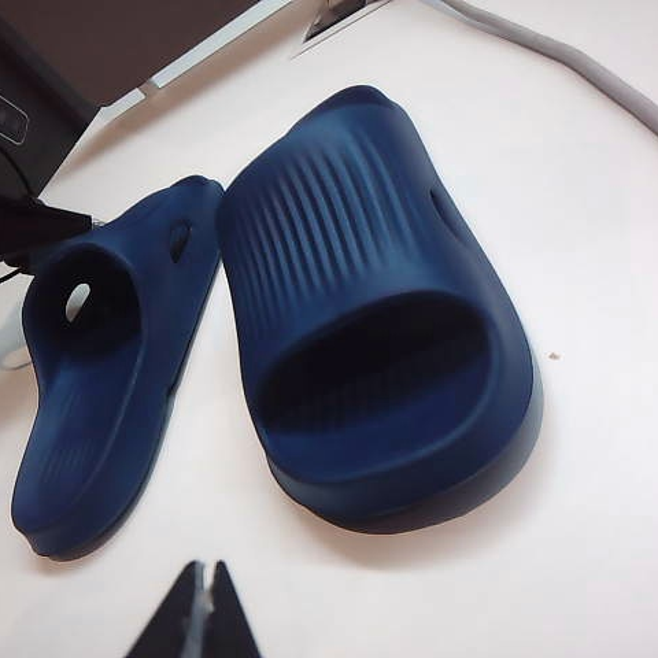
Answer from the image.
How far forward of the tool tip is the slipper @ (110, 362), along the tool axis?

Roughly 24.6 centimeters.

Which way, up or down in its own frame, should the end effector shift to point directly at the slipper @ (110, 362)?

Down.

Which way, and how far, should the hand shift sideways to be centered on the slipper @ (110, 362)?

9.0 centimeters to the left.

